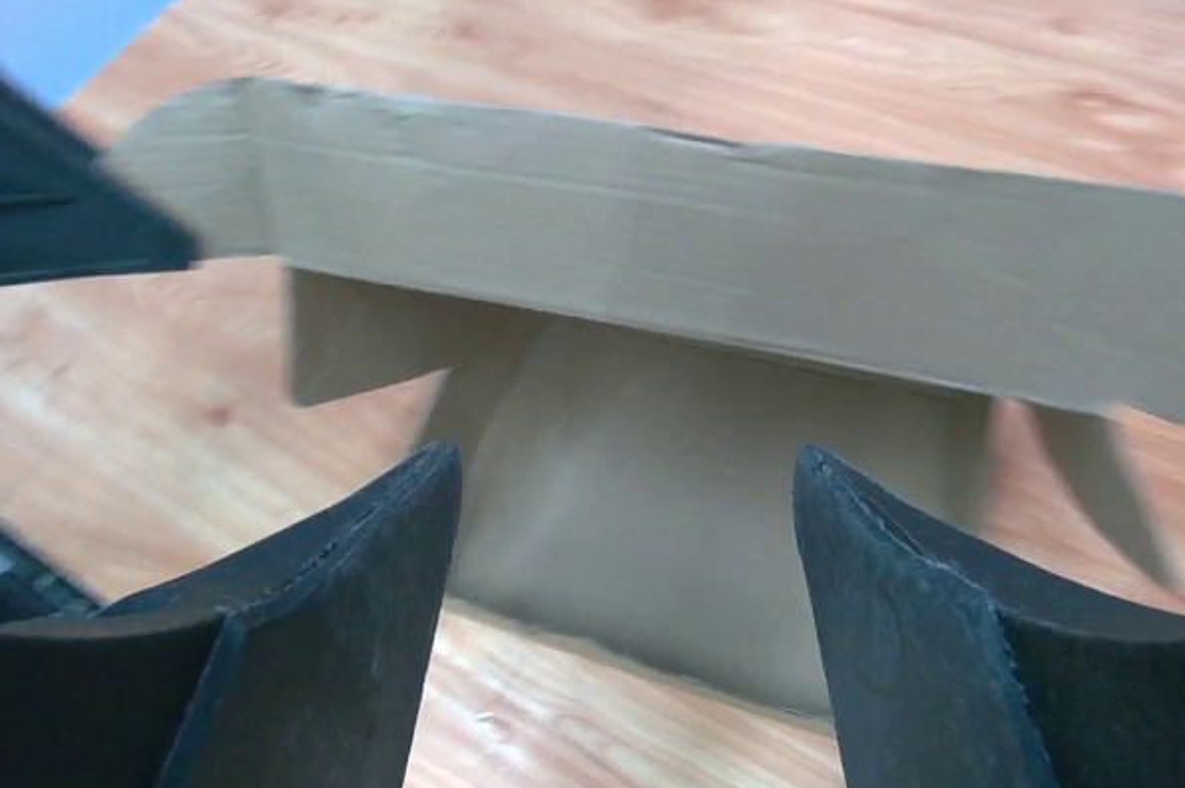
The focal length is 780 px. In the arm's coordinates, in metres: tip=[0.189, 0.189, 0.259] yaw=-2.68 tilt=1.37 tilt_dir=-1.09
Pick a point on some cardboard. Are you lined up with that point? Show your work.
Cardboard: at (658, 309)
Spot straight below the gripper: (681, 656)
Error right in the image ≈ 0.009 m (as if seen from straight overhead; perspective puts the point's pixel left of the landing spot)
Error up in the image ≈ 0.064 m
Image right, in the arm's axes = (cos(yaw), sin(yaw)) = (cos(-2.68), sin(-2.68)) = (-0.895, -0.445)
Image up, in the arm's axes = (-sin(yaw), cos(yaw)) = (0.445, -0.895)
Move = error right × image right + error up × image up = 0.009 × (-0.895, -0.445) + 0.064 × (0.445, -0.895) = (0.020, -0.061) m
Target = tip + move = (0.189, 0.189) + (0.020, -0.061) = (0.209, 0.128) m
Distance to move = √(0.020² + (-0.061)²) = 0.064 m
Lined up (within 0.02 m)? 0.064 ≥ 0.02, so no
